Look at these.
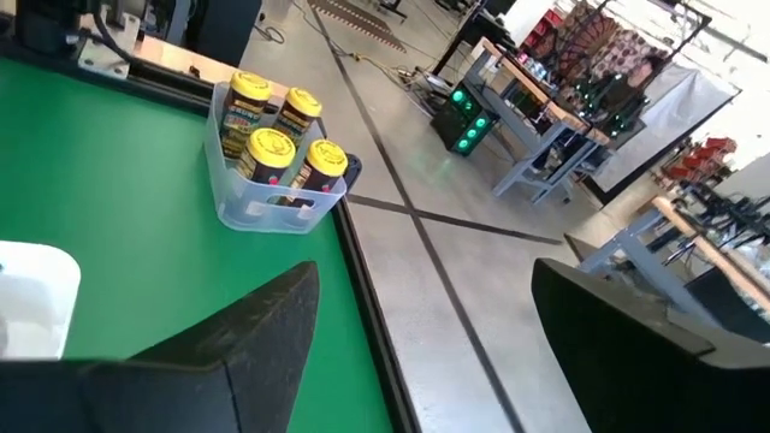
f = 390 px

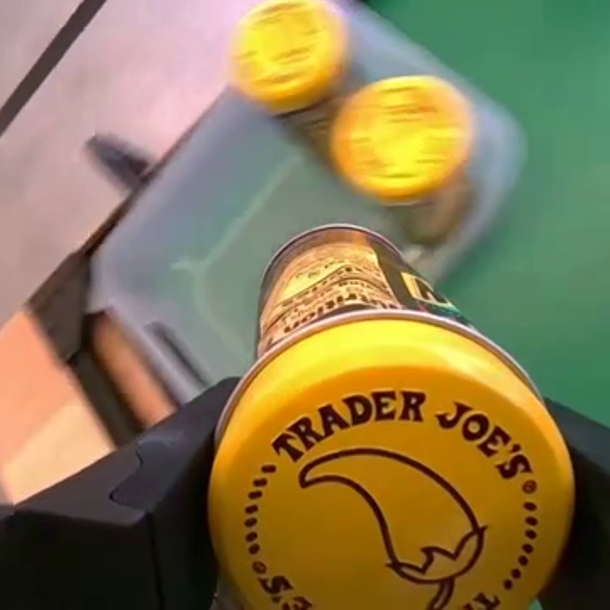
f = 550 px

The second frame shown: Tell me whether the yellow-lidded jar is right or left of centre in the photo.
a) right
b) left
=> a
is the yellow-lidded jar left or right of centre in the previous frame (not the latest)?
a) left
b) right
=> a
